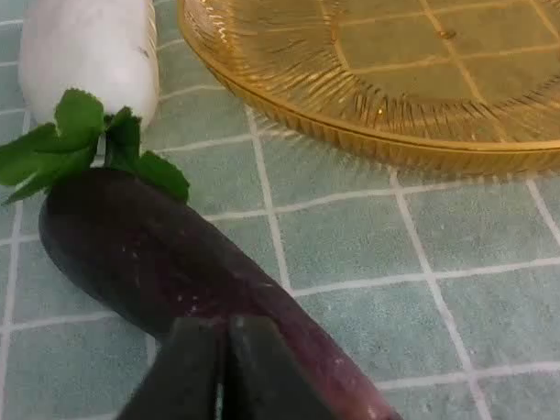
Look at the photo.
depth of the radish
No need to be exact. Not visible? Then just say 'n/a'.
30 centimetres.

